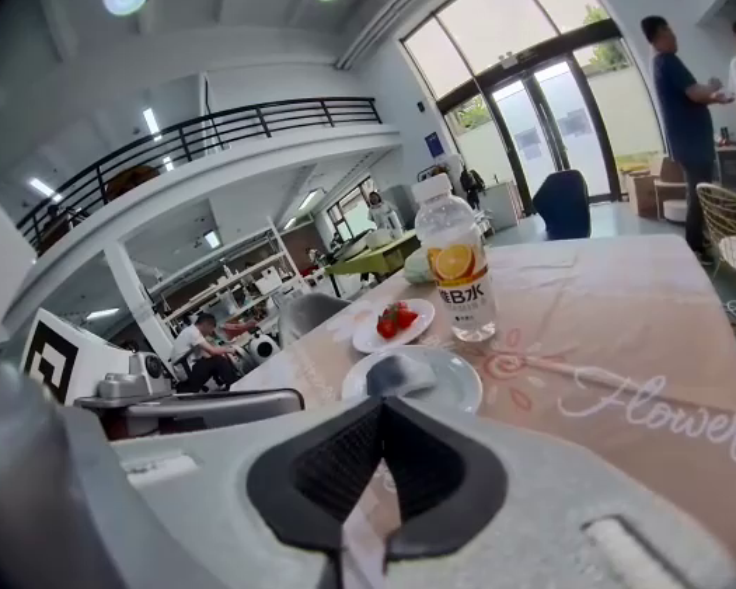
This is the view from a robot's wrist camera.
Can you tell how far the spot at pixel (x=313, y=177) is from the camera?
4.1 meters
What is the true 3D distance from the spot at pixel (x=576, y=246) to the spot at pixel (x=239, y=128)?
4.1 meters
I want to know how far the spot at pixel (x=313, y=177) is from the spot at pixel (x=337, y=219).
1.4 meters
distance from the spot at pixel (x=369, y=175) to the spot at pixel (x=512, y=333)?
5.6 meters
